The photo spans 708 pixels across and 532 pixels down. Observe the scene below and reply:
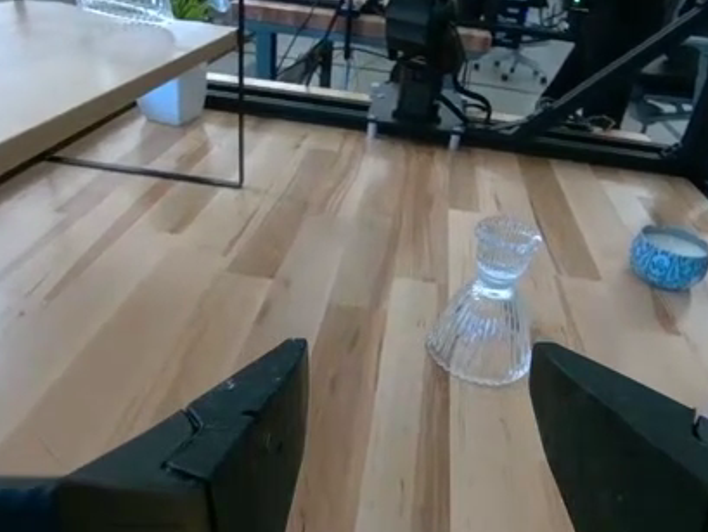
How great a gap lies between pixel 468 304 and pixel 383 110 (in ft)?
1.480

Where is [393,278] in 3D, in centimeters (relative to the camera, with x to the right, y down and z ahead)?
(3.2, 1.0, 44.2)

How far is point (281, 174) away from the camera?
0.600m

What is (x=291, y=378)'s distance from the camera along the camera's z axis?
3.51 inches

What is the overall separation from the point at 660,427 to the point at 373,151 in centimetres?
63.7

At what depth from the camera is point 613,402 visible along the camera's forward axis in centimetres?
7.7

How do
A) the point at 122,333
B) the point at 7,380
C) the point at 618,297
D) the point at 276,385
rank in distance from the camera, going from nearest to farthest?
the point at 276,385 → the point at 7,380 → the point at 122,333 → the point at 618,297

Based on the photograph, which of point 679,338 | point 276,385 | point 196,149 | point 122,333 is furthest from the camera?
point 196,149

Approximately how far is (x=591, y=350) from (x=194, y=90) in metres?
0.553

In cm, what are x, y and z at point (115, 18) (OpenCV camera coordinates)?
(-19.1, -19.8, 45.7)

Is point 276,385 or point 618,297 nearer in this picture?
point 276,385

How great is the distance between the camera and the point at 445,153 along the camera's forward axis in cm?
70.6

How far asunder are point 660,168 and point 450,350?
1.742 feet

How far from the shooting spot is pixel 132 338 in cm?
35.3

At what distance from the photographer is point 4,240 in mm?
436

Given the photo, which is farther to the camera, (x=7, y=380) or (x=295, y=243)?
(x=295, y=243)

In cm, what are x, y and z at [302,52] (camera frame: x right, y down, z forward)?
(-20.8, -85.8, 228.5)

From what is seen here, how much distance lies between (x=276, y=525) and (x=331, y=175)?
542 mm

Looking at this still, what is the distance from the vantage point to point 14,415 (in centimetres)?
29.2

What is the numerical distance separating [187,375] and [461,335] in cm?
16.7

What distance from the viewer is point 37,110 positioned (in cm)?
26.1

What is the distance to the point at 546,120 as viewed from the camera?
2.350 feet
